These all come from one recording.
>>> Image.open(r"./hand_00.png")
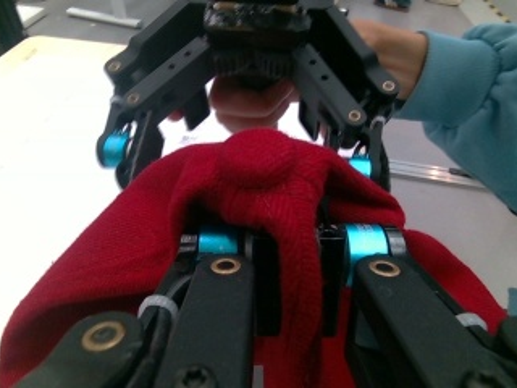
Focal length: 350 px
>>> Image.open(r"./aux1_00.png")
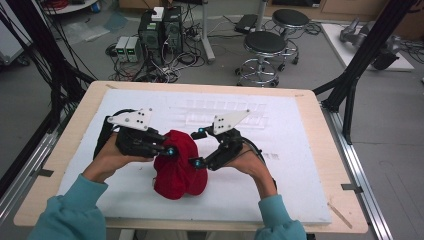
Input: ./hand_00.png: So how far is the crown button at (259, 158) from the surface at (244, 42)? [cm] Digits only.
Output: 10.8
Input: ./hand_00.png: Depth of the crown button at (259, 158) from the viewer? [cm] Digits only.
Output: 8.1
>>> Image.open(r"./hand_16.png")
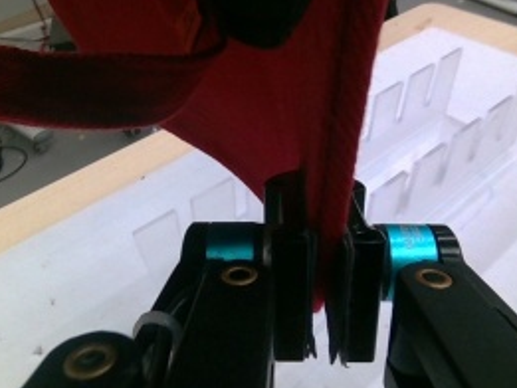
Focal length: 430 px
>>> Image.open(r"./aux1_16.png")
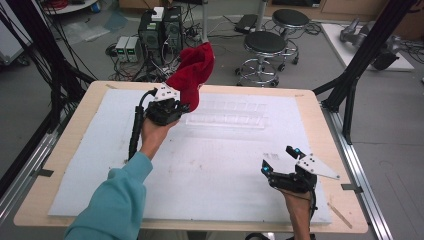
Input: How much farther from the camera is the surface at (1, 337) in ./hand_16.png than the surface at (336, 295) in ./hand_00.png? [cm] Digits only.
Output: 17.7
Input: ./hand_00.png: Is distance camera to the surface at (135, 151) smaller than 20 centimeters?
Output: Yes
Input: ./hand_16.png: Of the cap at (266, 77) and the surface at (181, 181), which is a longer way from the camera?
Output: surface at (181, 181)
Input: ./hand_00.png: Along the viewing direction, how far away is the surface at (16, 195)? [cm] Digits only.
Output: 34.6
